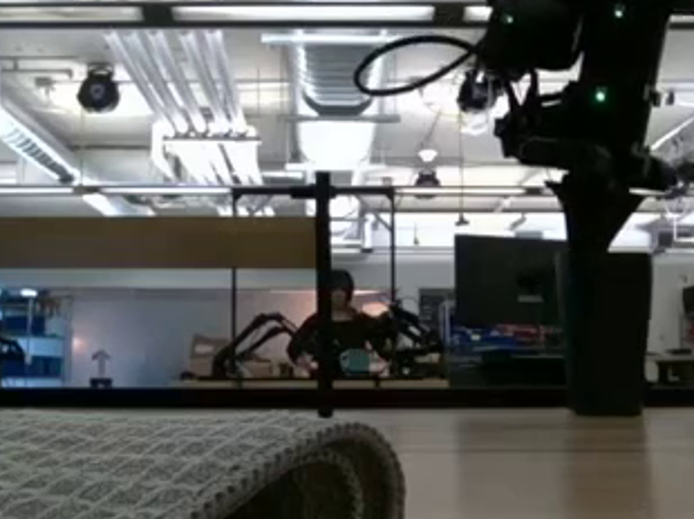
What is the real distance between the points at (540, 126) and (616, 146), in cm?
6.0
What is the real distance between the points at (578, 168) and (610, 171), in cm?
3.2
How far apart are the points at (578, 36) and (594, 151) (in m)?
0.147
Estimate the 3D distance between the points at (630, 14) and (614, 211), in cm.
14.0
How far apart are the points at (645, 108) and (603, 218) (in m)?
0.085
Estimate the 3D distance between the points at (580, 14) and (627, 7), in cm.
5.2
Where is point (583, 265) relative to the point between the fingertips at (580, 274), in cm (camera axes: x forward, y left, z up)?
-1.0, 0.2, 0.7
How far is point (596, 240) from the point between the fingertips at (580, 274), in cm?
3.5
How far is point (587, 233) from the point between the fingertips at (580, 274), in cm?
3.7
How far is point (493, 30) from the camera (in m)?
0.581
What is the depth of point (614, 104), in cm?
53.3
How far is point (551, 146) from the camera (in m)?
0.495
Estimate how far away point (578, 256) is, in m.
0.571
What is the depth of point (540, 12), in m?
0.561
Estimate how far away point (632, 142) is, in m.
0.529
